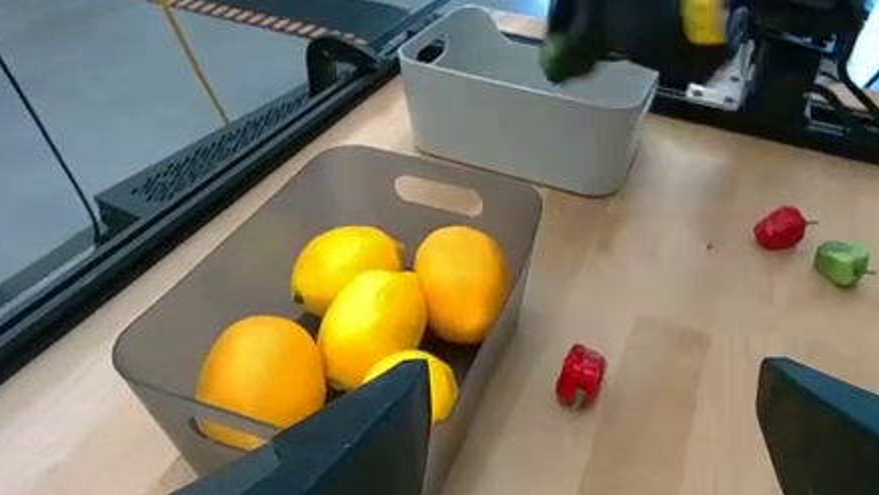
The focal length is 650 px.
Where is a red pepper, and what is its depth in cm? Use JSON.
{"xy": [581, 373], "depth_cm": 34.5}
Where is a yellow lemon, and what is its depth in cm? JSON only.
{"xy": [355, 249], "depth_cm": 36.0}
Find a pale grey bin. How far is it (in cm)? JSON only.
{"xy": [511, 123], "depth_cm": 48.6}
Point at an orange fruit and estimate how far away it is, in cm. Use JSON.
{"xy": [261, 379], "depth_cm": 28.7}
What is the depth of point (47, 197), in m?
1.76
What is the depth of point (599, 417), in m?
0.35
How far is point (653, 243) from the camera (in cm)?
47.5
